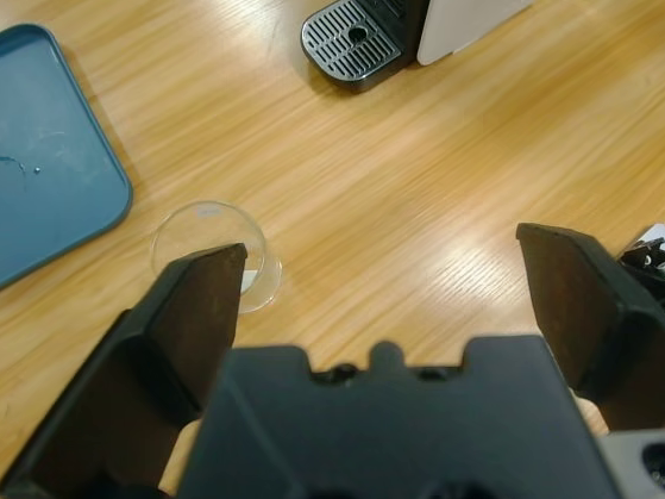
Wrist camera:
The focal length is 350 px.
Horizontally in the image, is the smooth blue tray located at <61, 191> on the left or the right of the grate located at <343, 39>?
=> left
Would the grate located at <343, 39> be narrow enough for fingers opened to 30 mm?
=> No.
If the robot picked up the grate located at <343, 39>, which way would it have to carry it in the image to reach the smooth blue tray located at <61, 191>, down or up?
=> down
